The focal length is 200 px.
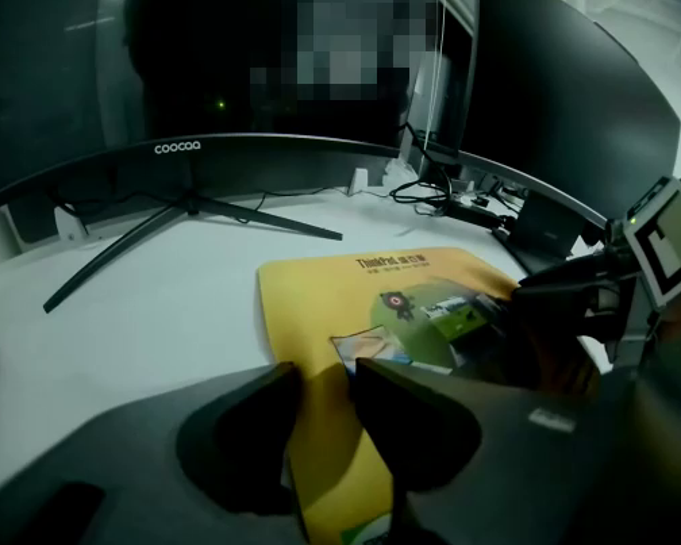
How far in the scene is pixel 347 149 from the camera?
244 mm

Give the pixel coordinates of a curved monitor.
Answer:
(84, 85)

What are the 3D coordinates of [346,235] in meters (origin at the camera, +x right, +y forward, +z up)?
(0.008, 0.260, 0.047)

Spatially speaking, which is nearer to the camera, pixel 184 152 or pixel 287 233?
pixel 184 152

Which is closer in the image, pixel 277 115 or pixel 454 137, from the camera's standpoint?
pixel 277 115

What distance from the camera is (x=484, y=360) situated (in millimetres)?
132

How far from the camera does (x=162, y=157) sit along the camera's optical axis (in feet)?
0.421

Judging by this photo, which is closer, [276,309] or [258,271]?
[276,309]

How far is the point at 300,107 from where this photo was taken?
17.7 centimetres

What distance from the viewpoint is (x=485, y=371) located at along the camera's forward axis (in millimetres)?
125

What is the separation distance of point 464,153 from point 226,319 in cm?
31.9

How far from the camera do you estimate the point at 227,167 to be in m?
0.251

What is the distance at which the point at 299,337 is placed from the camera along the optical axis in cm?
12.8

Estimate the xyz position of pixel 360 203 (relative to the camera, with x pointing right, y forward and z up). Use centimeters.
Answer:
(3.9, 38.3, 13.3)

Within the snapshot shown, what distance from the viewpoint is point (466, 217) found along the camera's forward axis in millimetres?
403

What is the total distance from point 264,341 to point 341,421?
6.6 centimetres

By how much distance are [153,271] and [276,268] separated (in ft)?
0.398
